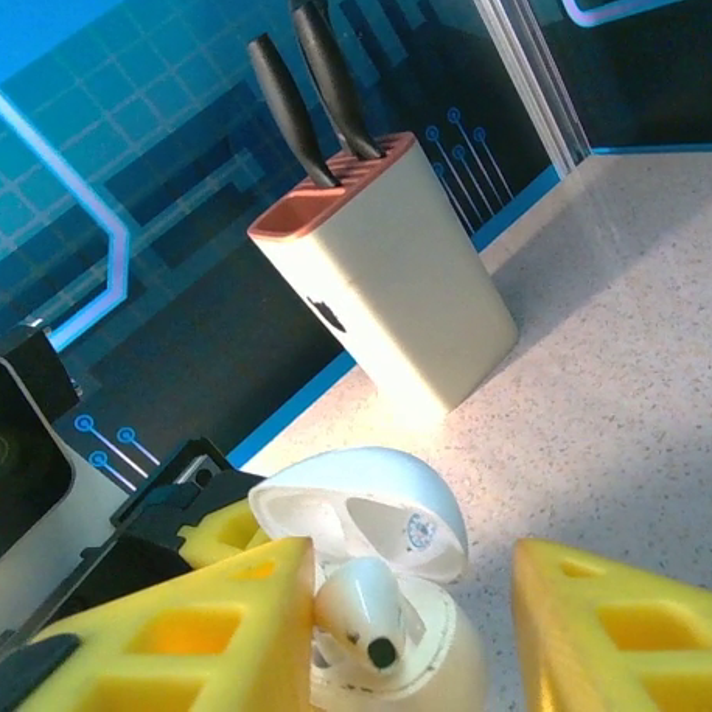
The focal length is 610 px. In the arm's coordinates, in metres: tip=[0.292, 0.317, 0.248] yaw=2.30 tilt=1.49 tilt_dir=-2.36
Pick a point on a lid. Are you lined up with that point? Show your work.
Lid: pixel (359, 501)
Spot straight below the gripper: (431, 587)
Error right in the image ≈ -0.008 m
Error up in the image ≈ 0.014 m
Image right, in the arm's axes = (cos(yaw), sin(yaw)) = (cos(2.30), sin(2.30)) = (-0.666, 0.746)
Image up, in the arm's axes = (-sin(yaw), cos(yaw)) = (-0.746, -0.666)
Move = error right × image right + error up × image up = -0.008 × (-0.666, 0.746) + 0.014 × (-0.746, -0.666) = (-0.005, -0.015) m
New position = tip + move = (0.292, 0.317) + (-0.005, -0.015) = (0.287, 0.302) m
Distance to move = √((-0.005)² + (-0.015)²) = 0.016 m
Lined up (within 0.02 m)? 0.016 < 0.02, so yes
